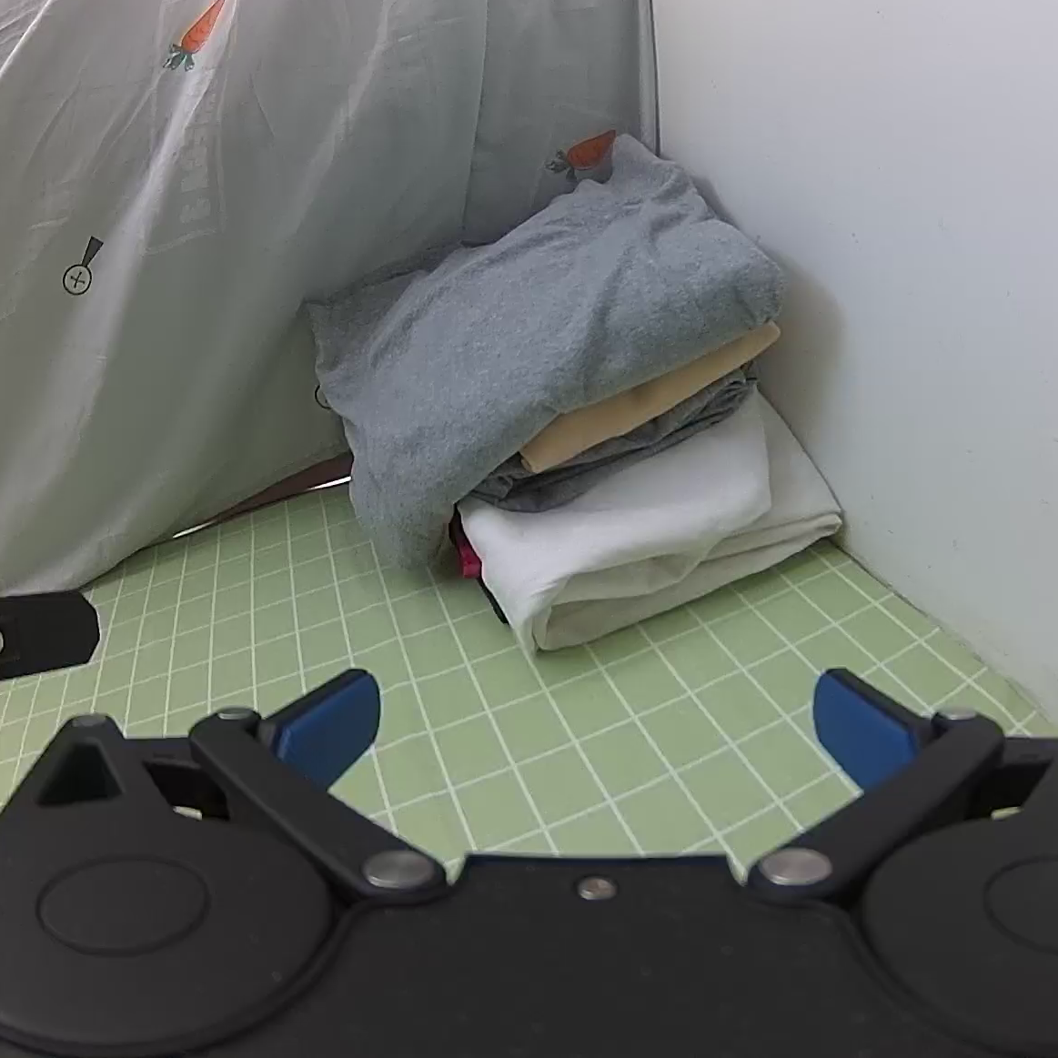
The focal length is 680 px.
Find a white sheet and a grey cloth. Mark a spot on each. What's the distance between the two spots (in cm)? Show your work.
White sheet: pixel (706, 513), depth ≈ 43.5 cm
Grey cloth: pixel (514, 488), depth ≈ 46.4 cm
Offset in the image plane ≈ 12.9 cm
Depth offset = 46.4 − 43.5 = 2.9 cm
Distance = √(offset in the image plane² + depth offset²) = √(12.9² + 2.9²) = 13.2 cm
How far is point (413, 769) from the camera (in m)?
0.367
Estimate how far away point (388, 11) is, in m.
0.415
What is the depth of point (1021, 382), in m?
0.303
